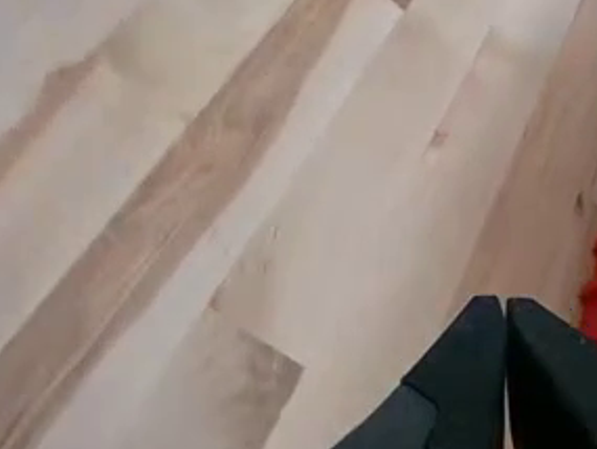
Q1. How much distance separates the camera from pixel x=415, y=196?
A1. That's 324 mm.

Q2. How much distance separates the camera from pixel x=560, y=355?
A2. That's 78 mm.

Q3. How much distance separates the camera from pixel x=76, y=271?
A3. That's 261 mm.

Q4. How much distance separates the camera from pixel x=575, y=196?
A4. That's 364 mm.

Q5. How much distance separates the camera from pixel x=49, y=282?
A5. That's 257 mm.

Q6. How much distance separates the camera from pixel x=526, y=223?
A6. That's 344 mm.

